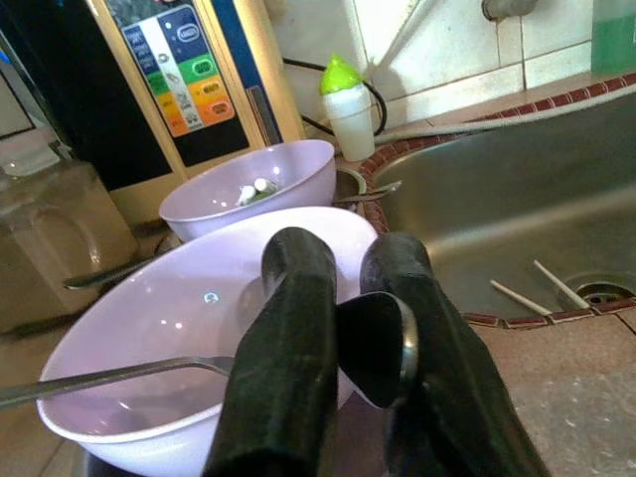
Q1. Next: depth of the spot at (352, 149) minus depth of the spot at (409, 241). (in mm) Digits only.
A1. 355

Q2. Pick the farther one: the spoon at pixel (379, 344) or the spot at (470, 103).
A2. spot at (470, 103)

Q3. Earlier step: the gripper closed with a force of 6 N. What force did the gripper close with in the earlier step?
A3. The gripper closed with a force of 6 N.

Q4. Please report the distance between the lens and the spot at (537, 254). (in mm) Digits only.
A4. 463

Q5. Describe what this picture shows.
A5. A black gripper holds a shiny metal object over a kitchen counter with two pale purple bowls, next to a metal sink and a tiled wall.

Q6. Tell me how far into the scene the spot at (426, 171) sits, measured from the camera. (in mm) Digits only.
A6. 472

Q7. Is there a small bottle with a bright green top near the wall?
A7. Yes, there is.

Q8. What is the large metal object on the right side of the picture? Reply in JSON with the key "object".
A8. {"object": "sink"}

